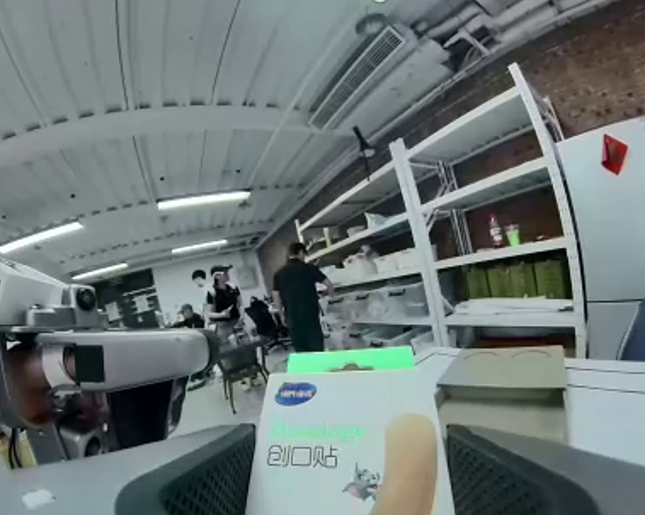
<question>From the camera, how far is the spot at (334, 172)? No need to be exact.</question>
<answer>3.7 m</answer>
<question>Using depth, how far is the spot at (201, 160) from the spot at (463, 342)? No need to be exact.</question>
<answer>3.6 m</answer>
<question>Would you say the spot at (463, 342) is behind the spot at (504, 167), depth-wise, from the camera's view? Answer yes or no.</question>
<answer>yes</answer>
